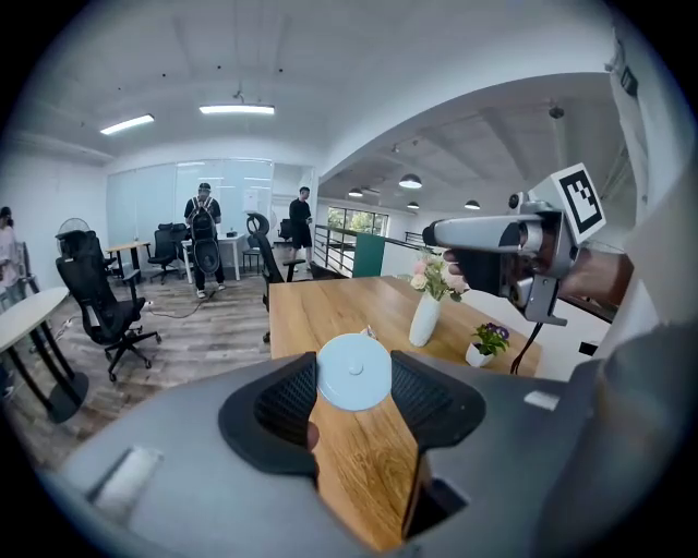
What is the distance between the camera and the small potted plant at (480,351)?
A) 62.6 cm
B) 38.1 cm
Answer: B
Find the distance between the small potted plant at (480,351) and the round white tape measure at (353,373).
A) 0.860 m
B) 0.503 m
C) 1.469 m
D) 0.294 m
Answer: B
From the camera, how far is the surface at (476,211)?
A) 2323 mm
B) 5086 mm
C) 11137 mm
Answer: B
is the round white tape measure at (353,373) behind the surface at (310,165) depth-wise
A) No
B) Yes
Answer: A
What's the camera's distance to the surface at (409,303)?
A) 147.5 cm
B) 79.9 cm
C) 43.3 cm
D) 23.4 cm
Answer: B
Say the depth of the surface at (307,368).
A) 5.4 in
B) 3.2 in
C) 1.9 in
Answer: B
